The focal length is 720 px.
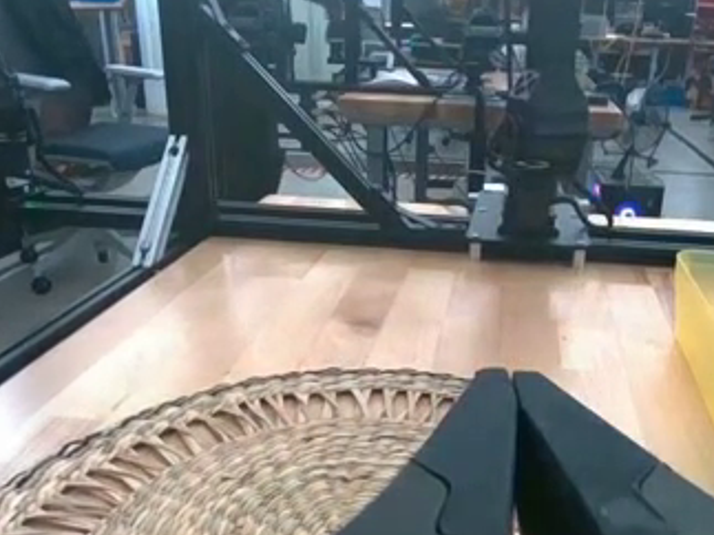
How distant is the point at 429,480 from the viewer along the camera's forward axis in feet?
0.227

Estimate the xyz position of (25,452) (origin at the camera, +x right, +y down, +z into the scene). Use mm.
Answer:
(-186, 105, 425)

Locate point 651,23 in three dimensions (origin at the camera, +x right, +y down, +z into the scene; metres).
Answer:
(2.013, -1.673, 4.696)

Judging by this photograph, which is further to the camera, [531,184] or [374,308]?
[531,184]

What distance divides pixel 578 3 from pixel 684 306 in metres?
0.309

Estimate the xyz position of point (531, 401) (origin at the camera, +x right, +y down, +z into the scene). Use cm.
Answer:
(2.3, 1.7, 9.0)

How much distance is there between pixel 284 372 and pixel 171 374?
7.7 centimetres

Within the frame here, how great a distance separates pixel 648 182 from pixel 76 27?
94.54 inches

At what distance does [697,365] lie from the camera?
484mm

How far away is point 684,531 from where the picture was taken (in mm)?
57

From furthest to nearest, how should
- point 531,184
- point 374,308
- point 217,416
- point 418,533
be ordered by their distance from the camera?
point 531,184 > point 374,308 > point 217,416 > point 418,533

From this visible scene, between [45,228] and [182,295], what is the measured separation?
305mm

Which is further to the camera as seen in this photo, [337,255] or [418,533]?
[337,255]

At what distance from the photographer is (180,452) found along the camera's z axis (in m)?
0.412

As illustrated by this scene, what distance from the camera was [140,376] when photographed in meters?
0.510

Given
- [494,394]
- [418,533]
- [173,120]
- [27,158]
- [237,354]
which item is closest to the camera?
[418,533]

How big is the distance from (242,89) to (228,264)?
19.2cm

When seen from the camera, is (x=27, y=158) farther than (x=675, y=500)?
Yes

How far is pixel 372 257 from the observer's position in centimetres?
74.8

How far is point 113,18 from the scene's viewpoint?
399.0 cm

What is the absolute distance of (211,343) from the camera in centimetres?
55.8

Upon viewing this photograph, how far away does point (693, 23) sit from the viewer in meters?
4.634

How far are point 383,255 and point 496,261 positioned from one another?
0.119 m
